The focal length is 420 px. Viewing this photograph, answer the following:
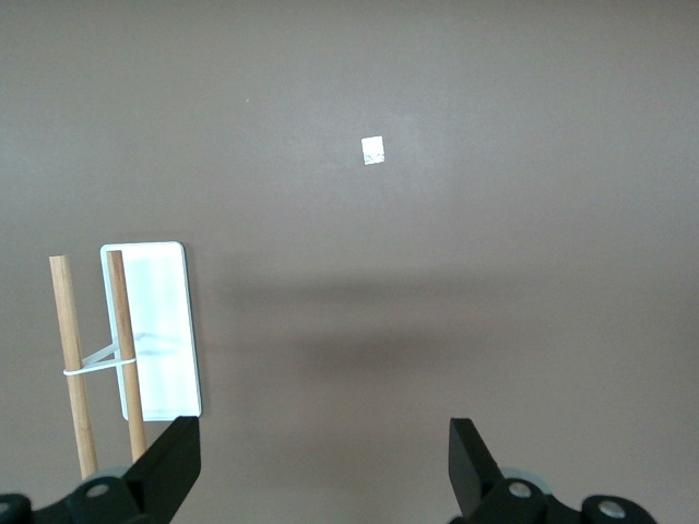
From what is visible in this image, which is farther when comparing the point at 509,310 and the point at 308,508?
the point at 308,508

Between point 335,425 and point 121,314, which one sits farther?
point 335,425

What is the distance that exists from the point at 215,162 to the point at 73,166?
0.601 feet

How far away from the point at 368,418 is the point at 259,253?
10.29 inches

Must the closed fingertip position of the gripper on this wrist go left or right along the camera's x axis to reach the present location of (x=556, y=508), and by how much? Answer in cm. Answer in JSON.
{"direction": "right", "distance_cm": 6.0}

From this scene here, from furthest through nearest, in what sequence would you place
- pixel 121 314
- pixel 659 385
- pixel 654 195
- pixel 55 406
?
1. pixel 55 406
2. pixel 659 385
3. pixel 654 195
4. pixel 121 314

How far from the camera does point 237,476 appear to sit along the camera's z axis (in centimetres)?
58.8

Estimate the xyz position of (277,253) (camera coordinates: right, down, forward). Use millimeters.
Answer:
(-95, -16, 535)

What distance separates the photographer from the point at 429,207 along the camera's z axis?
518 mm

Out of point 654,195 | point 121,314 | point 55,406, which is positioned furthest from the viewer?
point 55,406

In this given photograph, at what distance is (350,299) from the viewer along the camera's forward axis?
1.772ft

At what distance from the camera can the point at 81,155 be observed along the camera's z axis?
0.527 metres

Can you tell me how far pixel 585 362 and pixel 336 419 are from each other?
332mm

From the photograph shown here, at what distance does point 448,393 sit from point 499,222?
0.231 m

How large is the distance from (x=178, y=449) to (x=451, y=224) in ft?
1.442

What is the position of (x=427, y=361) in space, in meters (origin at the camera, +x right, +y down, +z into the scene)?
(0.097, 0.123, 0.549)

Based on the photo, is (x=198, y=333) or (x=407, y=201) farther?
(x=198, y=333)

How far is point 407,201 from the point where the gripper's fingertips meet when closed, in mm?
389

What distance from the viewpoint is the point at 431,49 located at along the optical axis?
0.489m

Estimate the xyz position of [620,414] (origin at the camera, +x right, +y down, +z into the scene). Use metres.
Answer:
(0.350, 0.193, 0.548)

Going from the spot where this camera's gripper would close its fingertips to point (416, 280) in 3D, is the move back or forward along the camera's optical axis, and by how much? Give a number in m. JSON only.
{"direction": "forward", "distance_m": 0.368}

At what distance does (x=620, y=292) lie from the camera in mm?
523

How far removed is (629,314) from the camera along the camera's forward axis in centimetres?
52.7

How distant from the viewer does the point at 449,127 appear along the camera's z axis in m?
0.502

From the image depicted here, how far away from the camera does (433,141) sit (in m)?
0.505

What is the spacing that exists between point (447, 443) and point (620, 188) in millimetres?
390

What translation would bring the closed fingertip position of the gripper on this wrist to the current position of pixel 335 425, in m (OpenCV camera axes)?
(-0.013, 0.151, 0.404)
